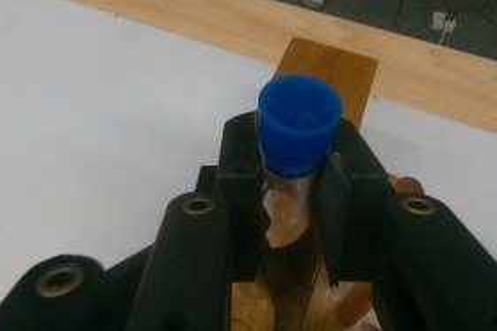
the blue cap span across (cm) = 1.6
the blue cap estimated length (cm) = 2.2
